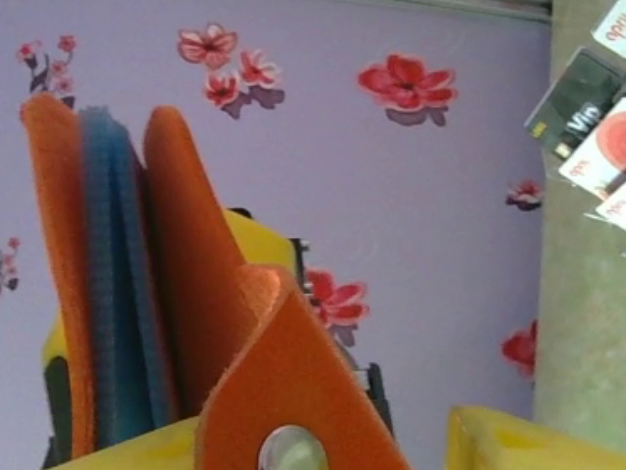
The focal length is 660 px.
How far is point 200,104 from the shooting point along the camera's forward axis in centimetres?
75.6

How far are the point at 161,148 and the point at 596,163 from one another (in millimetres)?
337

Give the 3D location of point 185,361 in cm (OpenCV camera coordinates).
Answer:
(-1.9, 1.9, 10.2)

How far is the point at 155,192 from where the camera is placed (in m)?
0.107

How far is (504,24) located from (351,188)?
0.280 meters

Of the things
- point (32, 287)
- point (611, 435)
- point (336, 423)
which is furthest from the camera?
point (32, 287)

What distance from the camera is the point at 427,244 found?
0.749 metres

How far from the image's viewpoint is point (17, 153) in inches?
29.15

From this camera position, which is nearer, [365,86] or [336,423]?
[336,423]

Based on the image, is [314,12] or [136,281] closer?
[136,281]

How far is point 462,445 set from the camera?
0.084 meters

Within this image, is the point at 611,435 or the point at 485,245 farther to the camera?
the point at 485,245

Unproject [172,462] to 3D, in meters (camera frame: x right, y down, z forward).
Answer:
(-0.016, 0.026, 0.078)

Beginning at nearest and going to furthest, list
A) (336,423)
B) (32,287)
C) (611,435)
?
(336,423) < (611,435) < (32,287)

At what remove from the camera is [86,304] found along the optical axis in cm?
9.6

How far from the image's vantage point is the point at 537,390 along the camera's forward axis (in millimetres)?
638

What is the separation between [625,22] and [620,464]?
0.974 ft

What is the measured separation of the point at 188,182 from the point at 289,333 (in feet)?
0.113

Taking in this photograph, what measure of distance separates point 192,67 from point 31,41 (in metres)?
0.190

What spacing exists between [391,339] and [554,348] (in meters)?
0.187

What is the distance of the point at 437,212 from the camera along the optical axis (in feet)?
2.471

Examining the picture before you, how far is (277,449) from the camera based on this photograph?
7.7 cm

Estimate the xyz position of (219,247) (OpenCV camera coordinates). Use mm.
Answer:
(-14, 2, 99)
